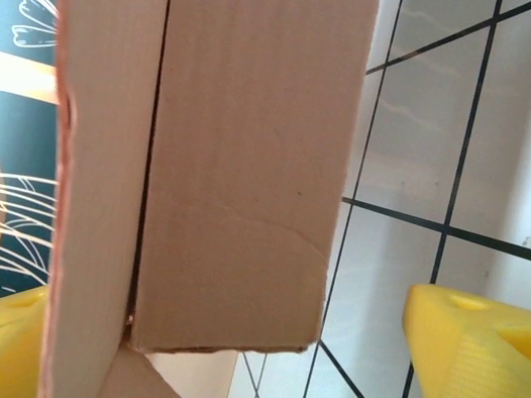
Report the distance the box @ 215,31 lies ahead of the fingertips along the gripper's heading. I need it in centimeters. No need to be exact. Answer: 1 centimeter along the approach axis.
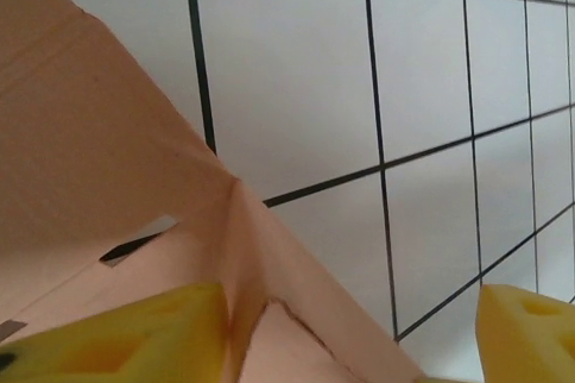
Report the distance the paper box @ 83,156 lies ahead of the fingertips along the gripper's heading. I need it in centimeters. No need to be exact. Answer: 3 centimeters along the approach axis.
